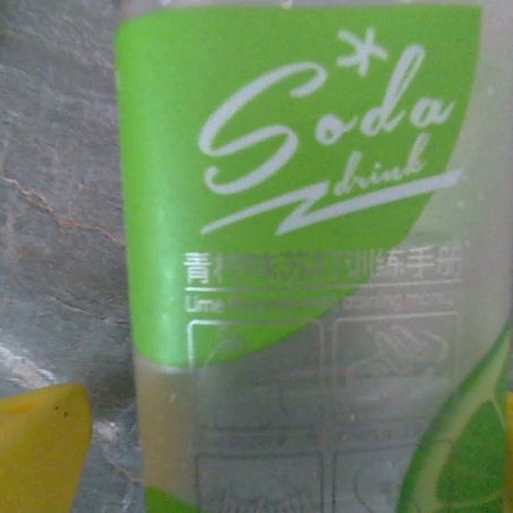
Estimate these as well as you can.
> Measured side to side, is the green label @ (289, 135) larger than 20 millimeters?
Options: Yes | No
Yes
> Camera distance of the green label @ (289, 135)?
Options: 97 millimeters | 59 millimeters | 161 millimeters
59 millimeters
